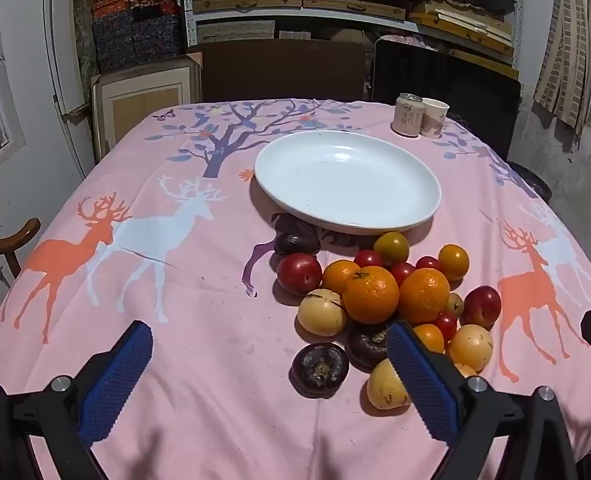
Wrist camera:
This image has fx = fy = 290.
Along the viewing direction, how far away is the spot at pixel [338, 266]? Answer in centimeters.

It's 24.9 cm away.

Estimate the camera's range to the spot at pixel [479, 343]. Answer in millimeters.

The spot at pixel [479, 343] sits about 192 mm away.

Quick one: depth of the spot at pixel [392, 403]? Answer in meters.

That's 0.166 m.

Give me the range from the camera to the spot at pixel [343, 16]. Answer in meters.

1.094 m from the camera.

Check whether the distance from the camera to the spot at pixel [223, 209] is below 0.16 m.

nope

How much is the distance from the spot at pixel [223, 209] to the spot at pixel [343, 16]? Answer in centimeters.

The distance is about 135.4 cm.

